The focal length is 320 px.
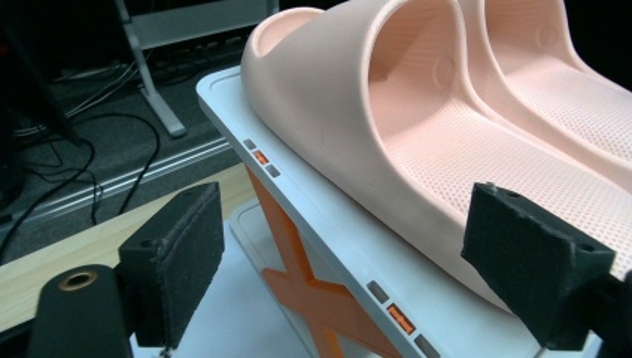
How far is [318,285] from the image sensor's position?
18.7 centimetres

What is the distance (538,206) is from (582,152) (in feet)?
0.389

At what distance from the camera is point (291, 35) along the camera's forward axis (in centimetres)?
18.4

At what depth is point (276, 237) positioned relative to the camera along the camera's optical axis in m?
0.209

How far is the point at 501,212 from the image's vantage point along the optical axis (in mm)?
80

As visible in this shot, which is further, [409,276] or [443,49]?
[443,49]

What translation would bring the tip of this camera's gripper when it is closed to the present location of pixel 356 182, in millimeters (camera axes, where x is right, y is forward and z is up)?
(10, 38, 6)

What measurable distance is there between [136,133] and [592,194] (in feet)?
5.434

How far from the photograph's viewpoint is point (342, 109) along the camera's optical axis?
0.148 m

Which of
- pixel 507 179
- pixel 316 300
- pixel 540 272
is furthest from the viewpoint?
pixel 316 300

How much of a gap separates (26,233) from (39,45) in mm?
1087

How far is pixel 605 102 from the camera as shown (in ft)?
0.606

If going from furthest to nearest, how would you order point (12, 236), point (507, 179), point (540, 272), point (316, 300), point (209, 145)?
1. point (209, 145)
2. point (12, 236)
3. point (316, 300)
4. point (507, 179)
5. point (540, 272)

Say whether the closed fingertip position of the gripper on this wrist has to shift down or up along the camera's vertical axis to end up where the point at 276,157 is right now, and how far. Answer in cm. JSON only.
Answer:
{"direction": "up", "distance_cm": 2.0}

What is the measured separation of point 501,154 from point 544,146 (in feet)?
0.086

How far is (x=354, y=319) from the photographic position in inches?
6.26

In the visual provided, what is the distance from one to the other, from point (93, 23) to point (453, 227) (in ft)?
7.076

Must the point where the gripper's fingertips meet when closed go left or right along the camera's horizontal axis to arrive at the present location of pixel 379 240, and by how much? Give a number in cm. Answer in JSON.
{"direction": "right", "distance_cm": 2.0}

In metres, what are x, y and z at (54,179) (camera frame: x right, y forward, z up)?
(-1.033, 1.267, -0.002)

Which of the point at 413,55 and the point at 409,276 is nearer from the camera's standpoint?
the point at 409,276

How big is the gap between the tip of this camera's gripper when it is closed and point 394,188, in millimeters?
35

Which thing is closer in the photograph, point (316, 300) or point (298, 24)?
point (316, 300)

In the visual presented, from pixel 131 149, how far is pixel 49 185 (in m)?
0.319

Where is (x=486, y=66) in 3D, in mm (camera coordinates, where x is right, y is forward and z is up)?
(101, 191, 67)

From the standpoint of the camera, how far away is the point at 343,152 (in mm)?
153

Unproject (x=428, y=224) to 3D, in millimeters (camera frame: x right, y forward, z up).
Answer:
(46, 131, -18)

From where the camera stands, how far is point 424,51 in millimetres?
192
